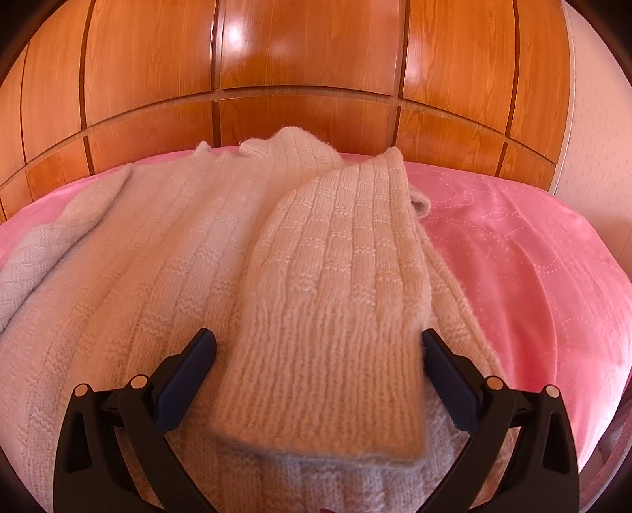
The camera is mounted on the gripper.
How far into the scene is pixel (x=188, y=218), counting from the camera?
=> 17.5 centimeters
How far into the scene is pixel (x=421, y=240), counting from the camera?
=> 18.1 centimeters
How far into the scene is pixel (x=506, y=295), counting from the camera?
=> 15.1 centimeters
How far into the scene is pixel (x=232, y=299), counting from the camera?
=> 12.1 centimeters
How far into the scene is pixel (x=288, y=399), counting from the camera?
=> 7.4 centimeters
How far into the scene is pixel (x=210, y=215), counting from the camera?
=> 16.4 centimeters
